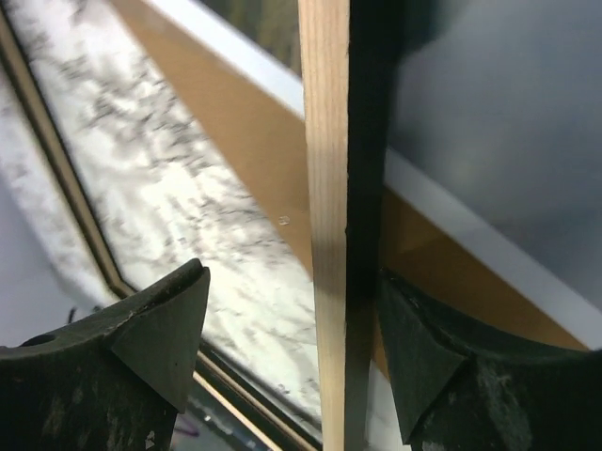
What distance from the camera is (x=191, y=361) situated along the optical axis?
0.128 meters

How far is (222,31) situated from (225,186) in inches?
3.18

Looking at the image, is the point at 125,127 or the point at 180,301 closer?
the point at 180,301

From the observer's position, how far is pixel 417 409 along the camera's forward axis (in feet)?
0.304

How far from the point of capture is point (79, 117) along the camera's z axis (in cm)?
28.2

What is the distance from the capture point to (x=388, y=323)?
12.5 cm

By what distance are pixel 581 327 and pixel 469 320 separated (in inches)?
1.86

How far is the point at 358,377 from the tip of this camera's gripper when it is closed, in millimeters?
68

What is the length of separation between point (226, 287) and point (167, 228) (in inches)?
2.55

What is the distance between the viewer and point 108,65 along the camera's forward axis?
0.217 metres

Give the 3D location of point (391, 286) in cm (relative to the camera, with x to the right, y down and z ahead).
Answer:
(2.9, 1.9, 12.1)

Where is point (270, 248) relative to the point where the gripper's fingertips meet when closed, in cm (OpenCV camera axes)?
(-1.3, -0.8, 5.3)

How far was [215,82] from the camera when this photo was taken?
160 mm

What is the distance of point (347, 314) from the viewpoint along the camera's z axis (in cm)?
14.2

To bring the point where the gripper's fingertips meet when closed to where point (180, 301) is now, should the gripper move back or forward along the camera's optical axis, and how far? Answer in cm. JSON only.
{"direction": "back", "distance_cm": 3.4}

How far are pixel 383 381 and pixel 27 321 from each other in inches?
31.03

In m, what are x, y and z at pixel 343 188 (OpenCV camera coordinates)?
(0.012, -0.012, 0.113)

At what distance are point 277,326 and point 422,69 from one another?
0.181 metres

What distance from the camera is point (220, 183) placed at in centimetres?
20.3

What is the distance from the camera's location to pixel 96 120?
0.265 metres

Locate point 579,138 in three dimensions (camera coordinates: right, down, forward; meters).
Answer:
(0.067, -0.022, 0.088)

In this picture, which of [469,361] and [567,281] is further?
[567,281]

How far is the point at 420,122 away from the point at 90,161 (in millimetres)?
295

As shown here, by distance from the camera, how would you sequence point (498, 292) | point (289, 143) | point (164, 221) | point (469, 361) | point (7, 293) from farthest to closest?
point (7, 293)
point (164, 221)
point (289, 143)
point (498, 292)
point (469, 361)

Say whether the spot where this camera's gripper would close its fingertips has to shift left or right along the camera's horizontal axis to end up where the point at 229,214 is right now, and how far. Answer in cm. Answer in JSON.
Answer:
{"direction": "left", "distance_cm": 3.7}

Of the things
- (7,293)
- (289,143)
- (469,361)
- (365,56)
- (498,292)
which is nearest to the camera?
(469,361)

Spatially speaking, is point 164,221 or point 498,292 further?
point 164,221
